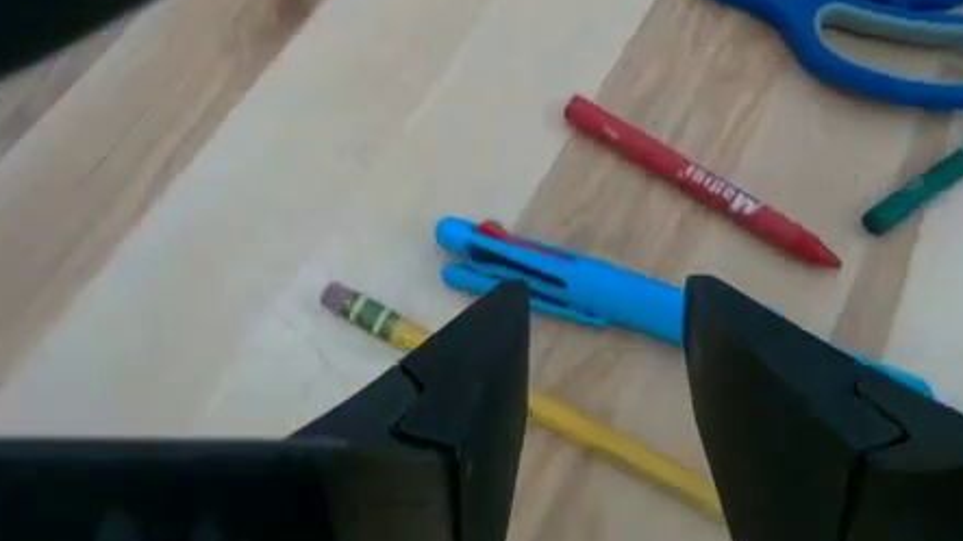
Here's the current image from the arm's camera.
The yellow pencil at (355,305) closer than 4 centimetres to the fingertips?
a. No
b. Yes
a. No
Hey, is the light blue pen within 10 centimetres of your fingertips right now?
a. No
b. Yes
b. Yes
Is the red pencil at (596,124) at a distance of less than 15 centimetres from the tips of the gripper fingers?
a. No
b. Yes
b. Yes
